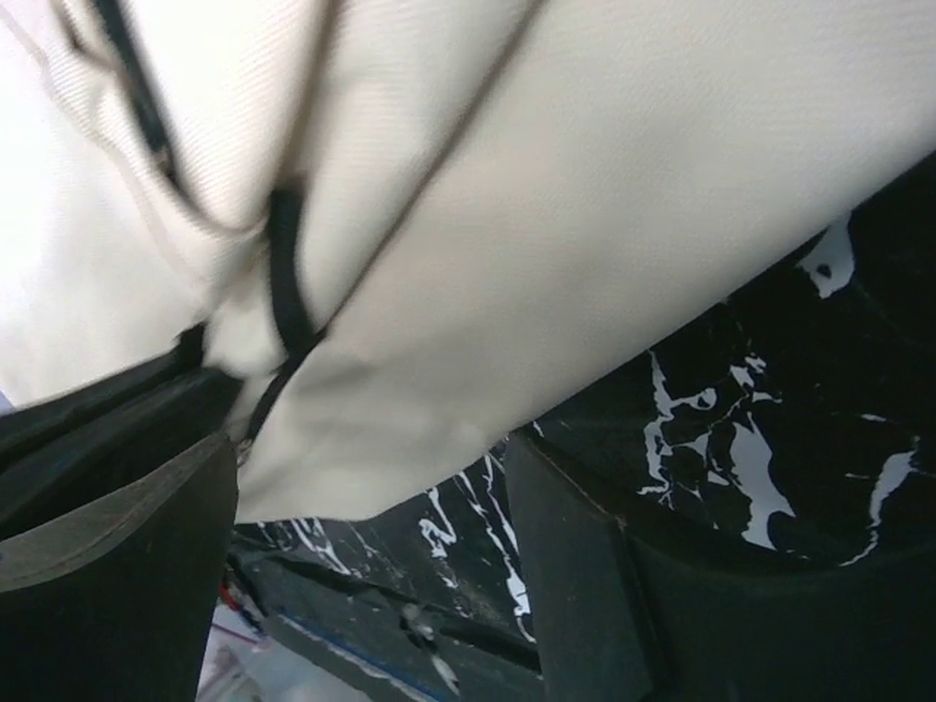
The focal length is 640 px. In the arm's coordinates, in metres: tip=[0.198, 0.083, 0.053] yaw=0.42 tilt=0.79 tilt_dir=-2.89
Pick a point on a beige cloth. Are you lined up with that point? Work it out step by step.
Beige cloth: at (563, 160)
Where the gripper would land, going straight down: (400, 417)
Error right in the picture ≈ 0.023 m
Error up in the picture ≈ 0.072 m
Picture right, in the arm's axes = (cos(yaw), sin(yaw)) = (cos(0.42), sin(0.42)) = (0.913, 0.408)
Picture up, in the arm's axes = (-sin(yaw), cos(yaw)) = (-0.408, 0.913)
Move = error right * picture right + error up * picture up = 0.023 * (0.913, 0.408) + 0.072 * (-0.408, 0.913) = (-0.008, 0.075) m
Goal = tip + move = (0.198, 0.083) + (-0.008, 0.075) = (0.190, 0.158) m
Length of the move = sqrt((-0.008)^2 + 0.075^2) = 0.075 m
Lined up (within 0.02 m)? 0.075 >= 0.02, so no
